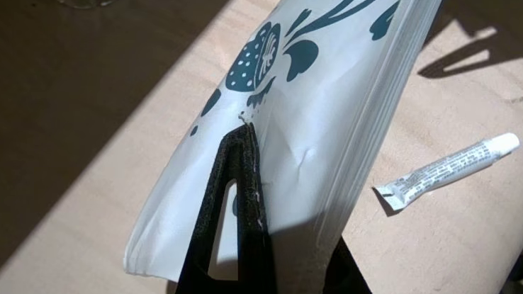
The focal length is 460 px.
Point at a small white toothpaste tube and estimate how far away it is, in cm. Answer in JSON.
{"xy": [481, 154], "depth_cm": 22.5}
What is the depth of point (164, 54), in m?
0.272
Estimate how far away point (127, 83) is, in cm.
26.7
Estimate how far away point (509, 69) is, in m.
0.250
